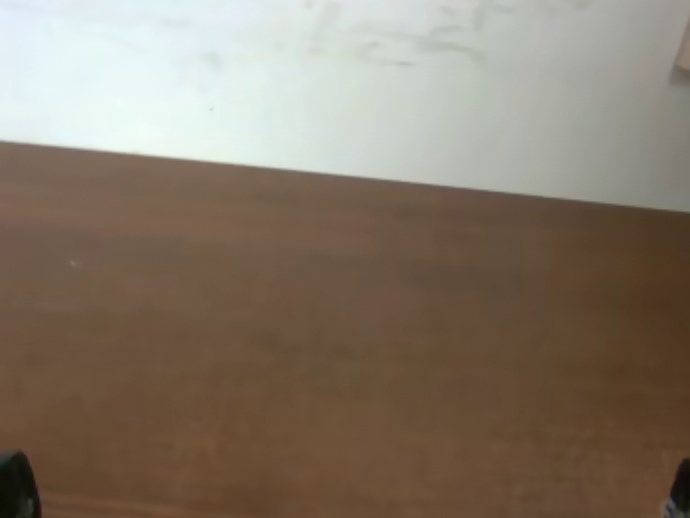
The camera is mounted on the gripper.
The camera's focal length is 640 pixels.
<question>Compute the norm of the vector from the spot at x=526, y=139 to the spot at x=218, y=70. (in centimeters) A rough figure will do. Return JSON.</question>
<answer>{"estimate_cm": 29}</answer>
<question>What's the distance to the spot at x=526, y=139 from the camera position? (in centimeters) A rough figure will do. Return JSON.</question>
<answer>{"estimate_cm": 61}</answer>
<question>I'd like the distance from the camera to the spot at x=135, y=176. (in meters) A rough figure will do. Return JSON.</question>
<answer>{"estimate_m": 0.57}</answer>
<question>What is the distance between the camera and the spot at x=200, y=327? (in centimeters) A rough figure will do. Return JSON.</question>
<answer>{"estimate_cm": 40}</answer>
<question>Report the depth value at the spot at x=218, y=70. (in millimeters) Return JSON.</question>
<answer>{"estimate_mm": 574}</answer>
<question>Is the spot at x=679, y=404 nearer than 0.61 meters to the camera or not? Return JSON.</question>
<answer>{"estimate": true}</answer>
